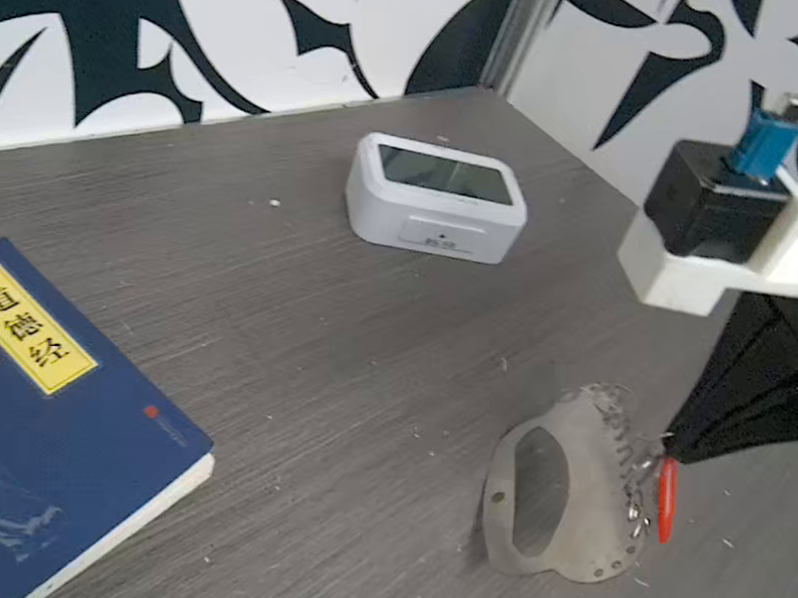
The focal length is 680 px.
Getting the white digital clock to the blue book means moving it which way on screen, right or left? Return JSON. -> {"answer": "left"}
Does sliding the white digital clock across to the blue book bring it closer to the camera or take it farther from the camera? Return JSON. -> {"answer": "closer"}
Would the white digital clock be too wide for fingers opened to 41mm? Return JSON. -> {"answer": true}
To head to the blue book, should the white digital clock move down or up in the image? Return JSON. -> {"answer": "down"}
